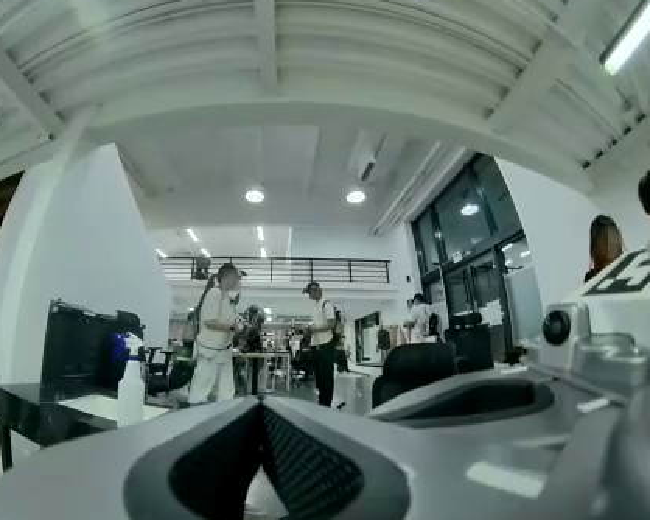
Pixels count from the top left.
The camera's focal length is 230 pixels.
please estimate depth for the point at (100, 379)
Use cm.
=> about 126 cm
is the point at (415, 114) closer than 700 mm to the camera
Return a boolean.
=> false
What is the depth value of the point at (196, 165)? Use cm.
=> about 565 cm
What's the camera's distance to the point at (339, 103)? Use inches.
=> about 57 in
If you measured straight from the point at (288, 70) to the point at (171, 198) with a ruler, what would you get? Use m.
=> about 6.91 m
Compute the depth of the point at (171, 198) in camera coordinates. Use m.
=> about 6.49 m
